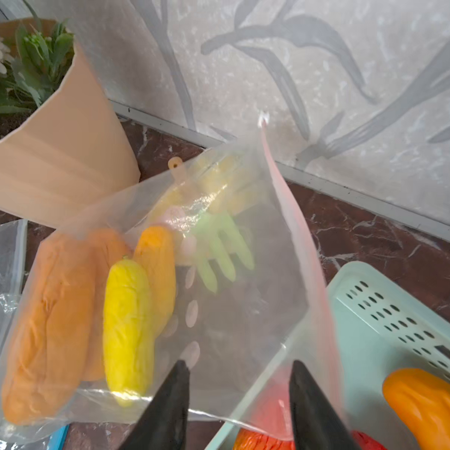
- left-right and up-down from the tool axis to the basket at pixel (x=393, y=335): 15.8 centimeters right / 11.8 centimeters down
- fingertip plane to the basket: 12.2 centimeters
